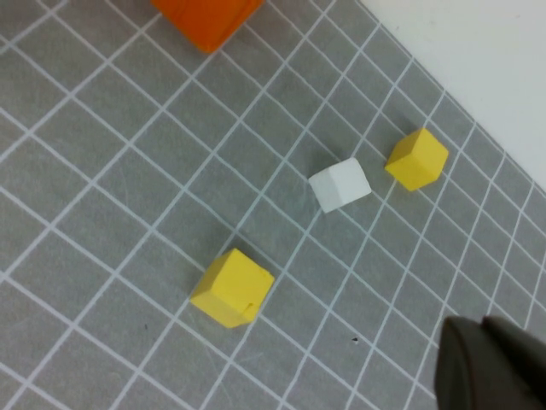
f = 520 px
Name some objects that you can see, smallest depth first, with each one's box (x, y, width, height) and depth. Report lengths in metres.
yellow cube: [190, 249, 85, 79], 0.327 m
white cube: [309, 158, 62, 55], 0.406 m
yellow cube: [385, 128, 64, 63], 0.451 m

